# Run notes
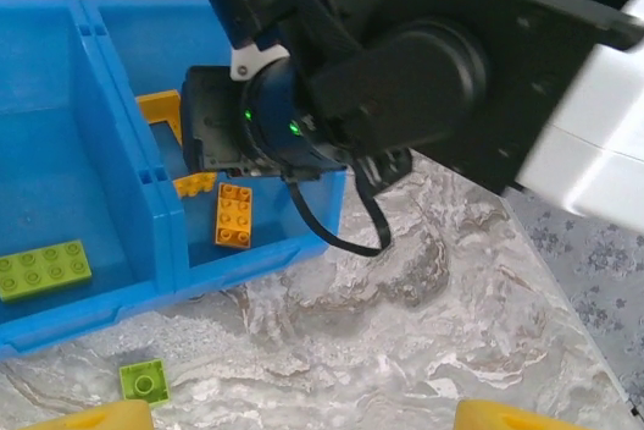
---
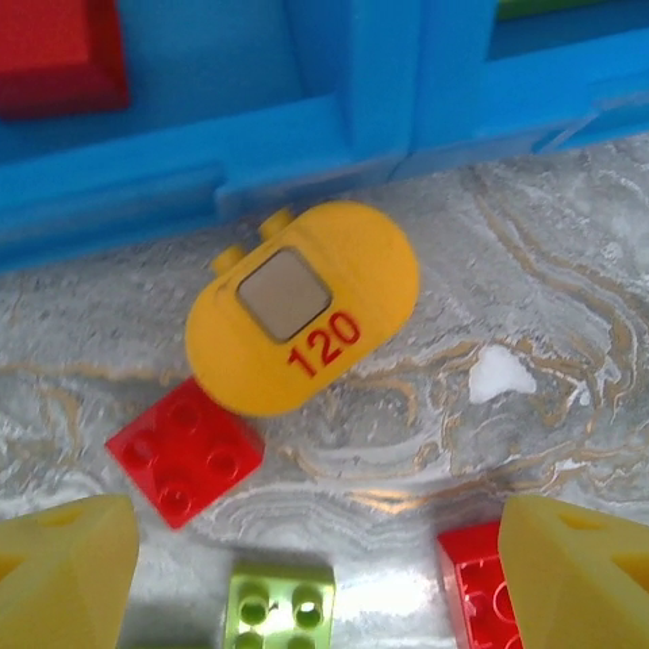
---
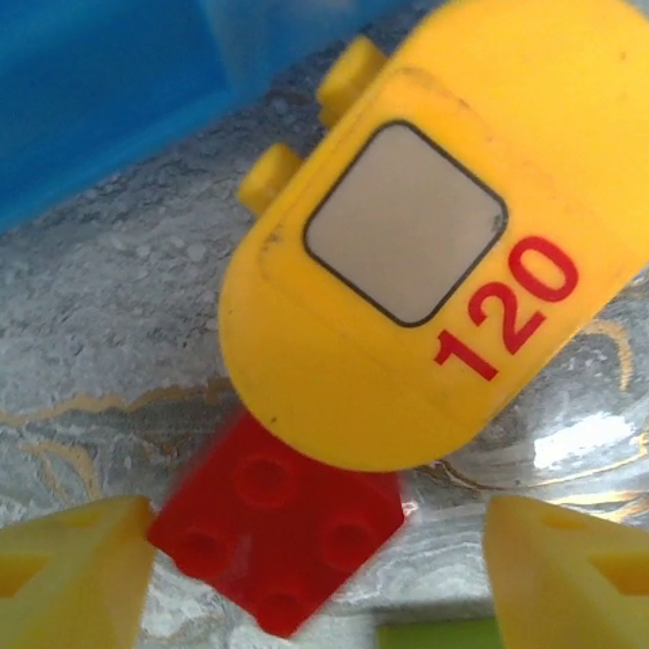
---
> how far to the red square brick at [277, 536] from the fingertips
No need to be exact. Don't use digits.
Eleven millimetres.
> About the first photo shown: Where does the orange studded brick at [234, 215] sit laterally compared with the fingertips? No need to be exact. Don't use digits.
Sixty-two millimetres to the left.
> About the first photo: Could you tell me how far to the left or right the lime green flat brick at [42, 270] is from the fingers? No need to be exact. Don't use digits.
One hundred ninety-five millimetres to the left.
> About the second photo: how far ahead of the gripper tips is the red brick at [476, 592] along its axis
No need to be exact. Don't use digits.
Thirty-two millimetres.
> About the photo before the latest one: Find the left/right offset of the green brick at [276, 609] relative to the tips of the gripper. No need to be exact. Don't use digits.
Twelve millimetres to the left.
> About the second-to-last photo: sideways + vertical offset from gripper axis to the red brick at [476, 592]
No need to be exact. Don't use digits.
Forty-four millimetres to the right / fifty-eight millimetres down.
